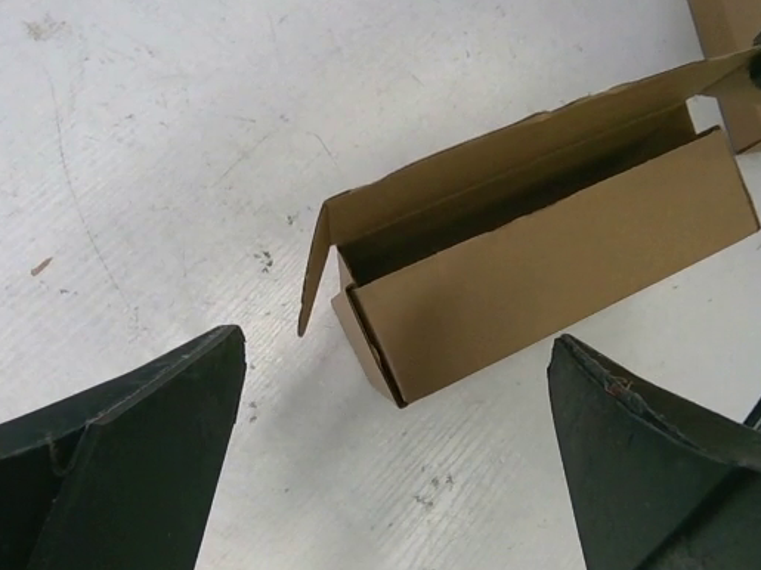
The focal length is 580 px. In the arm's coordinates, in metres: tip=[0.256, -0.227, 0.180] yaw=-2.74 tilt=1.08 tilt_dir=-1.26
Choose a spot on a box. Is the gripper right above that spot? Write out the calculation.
Box: at (497, 241)
Where the gripper would land: (371, 358)
Gap right in the picture ≈ 0.048 m
Gap up in the picture ≈ 0.046 m
Picture right, in the arm's axes = (cos(yaw), sin(yaw)) = (cos(-2.74), sin(-2.74)) = (-0.920, -0.391)
Picture up, in the arm's axes = (-sin(yaw), cos(yaw)) = (0.391, -0.920)
Move = gap right · picture right + gap up · picture up = 0.048 · (-0.920, -0.391) + 0.046 · (0.391, -0.920) = (-0.026, -0.061) m
Target = tip + move = (0.256, -0.227) + (-0.026, -0.061) = (0.230, -0.288) m
Distance to move = √((-0.026)² + (-0.061)²) = 0.066 m
Lined up (within 0.02 m)? 0.066 ≥ 0.02, so no
